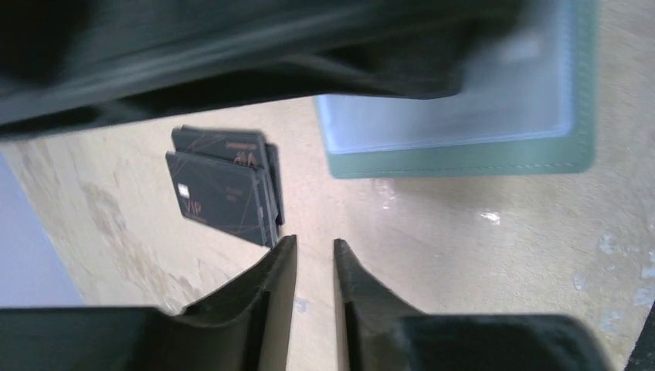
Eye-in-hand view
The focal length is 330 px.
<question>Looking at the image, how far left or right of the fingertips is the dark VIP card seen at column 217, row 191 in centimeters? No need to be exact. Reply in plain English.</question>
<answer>Laterally, the dark VIP card seen at column 217, row 191 lies away from the gripper tips by 7cm left.</answer>
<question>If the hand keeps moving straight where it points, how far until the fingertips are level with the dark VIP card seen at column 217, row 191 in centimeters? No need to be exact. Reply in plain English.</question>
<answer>For the fingertips to be even with the dark VIP card seen at column 217, row 191, the arm must advance 7cm.</answer>
